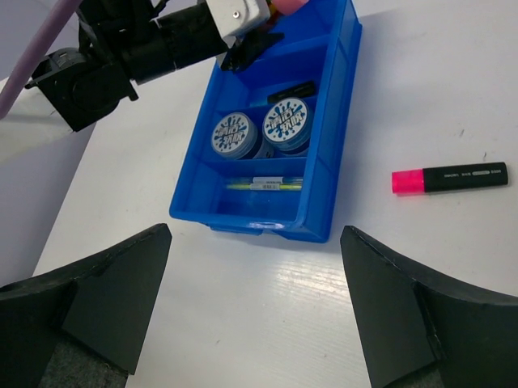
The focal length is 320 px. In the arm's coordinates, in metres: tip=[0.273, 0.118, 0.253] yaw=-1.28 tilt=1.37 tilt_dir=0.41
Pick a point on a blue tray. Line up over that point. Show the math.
Blue tray: pixel (317, 52)
Spot straight below the gripper: (379, 297)
Error right in the picture ≈ -0.018 m
Error up in the picture ≈ 0.312 m
Picture right, in the arm's axes = (cos(yaw), sin(yaw)) = (cos(-1.28), sin(-1.28)) = (0.287, -0.958)
Picture up, in the arm's axes = (-sin(yaw), cos(yaw)) = (0.958, 0.287)
Move = error right × picture right + error up × picture up = -0.018 × (0.287, -0.958) + 0.312 × (0.958, 0.287) = (0.294, 0.107) m
Goal = tip + move = (0.273, 0.118) + (0.294, 0.107) = (0.567, 0.225) m
Distance to move = √(0.294² + 0.107²) = 0.313 m
Already lined up (within 0.02 m)? 0.313 ≥ 0.02, so no
